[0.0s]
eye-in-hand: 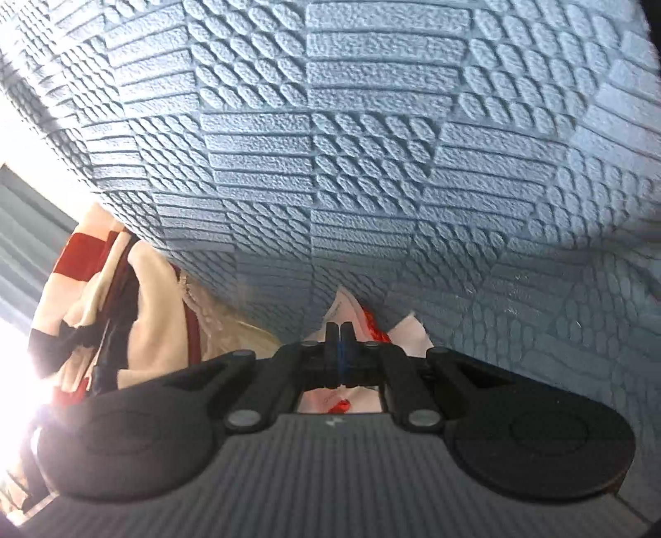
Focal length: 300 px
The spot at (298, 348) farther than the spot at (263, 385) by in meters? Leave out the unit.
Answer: 0.027
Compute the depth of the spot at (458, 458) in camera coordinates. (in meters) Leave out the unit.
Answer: 0.042
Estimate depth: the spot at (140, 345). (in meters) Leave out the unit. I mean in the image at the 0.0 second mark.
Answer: 0.201
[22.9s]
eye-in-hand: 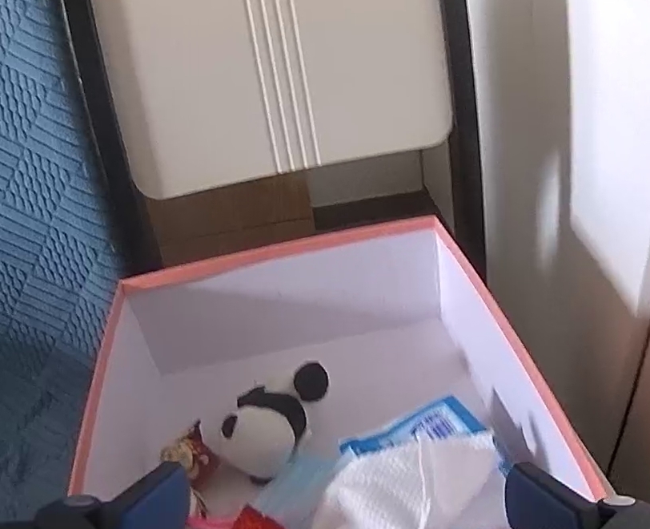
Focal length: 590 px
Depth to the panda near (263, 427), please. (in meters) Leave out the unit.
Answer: 0.443
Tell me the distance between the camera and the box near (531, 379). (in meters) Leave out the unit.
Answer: 0.361
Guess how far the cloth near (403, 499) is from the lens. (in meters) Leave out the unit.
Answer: 0.344
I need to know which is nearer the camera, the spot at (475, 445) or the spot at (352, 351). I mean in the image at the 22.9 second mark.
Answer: spot at (475, 445)
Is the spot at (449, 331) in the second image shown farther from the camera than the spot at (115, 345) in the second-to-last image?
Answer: yes
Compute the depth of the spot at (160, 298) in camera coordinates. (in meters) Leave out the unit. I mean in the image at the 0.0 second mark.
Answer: 0.220
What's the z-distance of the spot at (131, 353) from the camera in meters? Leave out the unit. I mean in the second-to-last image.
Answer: 0.196
